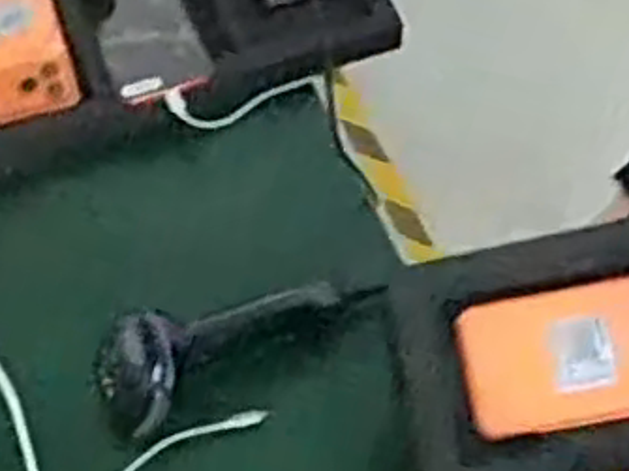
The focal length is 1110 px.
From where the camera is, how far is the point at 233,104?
2.872 feet

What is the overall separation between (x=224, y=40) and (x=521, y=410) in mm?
443

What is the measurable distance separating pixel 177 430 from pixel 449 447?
0.229 meters

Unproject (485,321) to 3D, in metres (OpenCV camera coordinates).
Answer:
(0.096, 0.049, 0.623)

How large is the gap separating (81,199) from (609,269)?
427 millimetres

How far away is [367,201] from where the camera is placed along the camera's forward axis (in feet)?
2.811

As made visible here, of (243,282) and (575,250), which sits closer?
(575,250)

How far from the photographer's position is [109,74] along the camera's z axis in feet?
2.952

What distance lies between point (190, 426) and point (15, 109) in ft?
1.008

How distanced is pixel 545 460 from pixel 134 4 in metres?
0.534

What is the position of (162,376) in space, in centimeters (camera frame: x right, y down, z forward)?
(-10.0, 9.3, 72.9)

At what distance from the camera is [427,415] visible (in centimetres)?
60.8

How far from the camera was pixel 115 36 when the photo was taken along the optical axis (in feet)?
3.000

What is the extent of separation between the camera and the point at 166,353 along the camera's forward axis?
28.84 inches

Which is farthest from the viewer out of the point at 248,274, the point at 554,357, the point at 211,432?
the point at 248,274

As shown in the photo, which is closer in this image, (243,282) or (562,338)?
(562,338)

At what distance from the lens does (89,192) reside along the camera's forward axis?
86.8 cm

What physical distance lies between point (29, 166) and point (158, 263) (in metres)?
0.129

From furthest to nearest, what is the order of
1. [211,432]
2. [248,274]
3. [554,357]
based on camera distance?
[248,274] > [211,432] > [554,357]

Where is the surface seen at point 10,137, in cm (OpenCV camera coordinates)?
(-23.9, -7.6, 88.2)

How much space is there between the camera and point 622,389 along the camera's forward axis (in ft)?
1.933

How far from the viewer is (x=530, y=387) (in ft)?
1.980

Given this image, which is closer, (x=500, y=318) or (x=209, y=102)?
(x=500, y=318)
